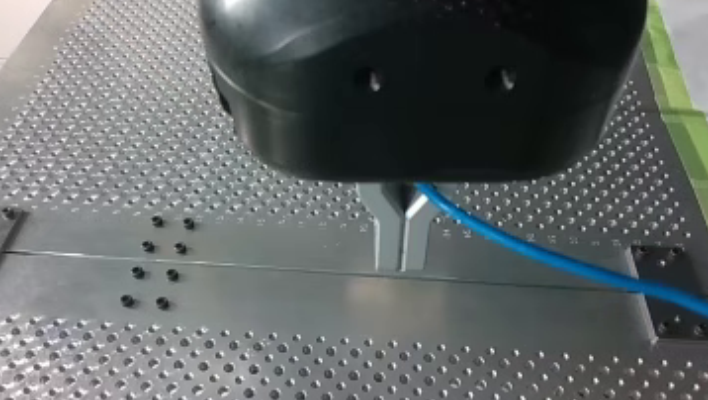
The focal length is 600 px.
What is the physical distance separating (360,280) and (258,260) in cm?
9.6

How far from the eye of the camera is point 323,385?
1.525ft

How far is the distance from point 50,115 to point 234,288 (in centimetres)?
32.9

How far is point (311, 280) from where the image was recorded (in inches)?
20.99

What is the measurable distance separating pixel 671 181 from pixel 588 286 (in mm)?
179

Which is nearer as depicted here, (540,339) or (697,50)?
(540,339)

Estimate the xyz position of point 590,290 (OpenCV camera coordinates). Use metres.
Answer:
(0.210, 0.080, 0.531)

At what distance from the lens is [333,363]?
0.48m

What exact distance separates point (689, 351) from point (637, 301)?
55 mm

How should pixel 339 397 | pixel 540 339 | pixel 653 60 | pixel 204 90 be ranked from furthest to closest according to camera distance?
pixel 653 60 → pixel 204 90 → pixel 540 339 → pixel 339 397

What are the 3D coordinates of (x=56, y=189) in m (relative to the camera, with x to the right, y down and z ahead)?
(-0.297, -0.011, 0.604)

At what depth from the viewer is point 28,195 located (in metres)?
0.60

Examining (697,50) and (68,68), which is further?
(697,50)

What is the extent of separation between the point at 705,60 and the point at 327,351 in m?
0.64

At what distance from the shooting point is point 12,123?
671 mm

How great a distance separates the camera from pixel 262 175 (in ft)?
2.04

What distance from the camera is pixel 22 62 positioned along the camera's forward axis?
74.8 centimetres

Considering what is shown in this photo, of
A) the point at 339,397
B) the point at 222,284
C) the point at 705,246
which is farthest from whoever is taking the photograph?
the point at 705,246

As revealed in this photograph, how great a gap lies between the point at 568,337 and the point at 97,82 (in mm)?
591

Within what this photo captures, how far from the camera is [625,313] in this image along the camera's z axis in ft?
1.69

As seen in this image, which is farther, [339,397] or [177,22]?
[177,22]

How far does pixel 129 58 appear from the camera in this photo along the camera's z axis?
75.8cm

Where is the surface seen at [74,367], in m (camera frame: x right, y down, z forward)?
(-0.221, 0.132, 0.472)
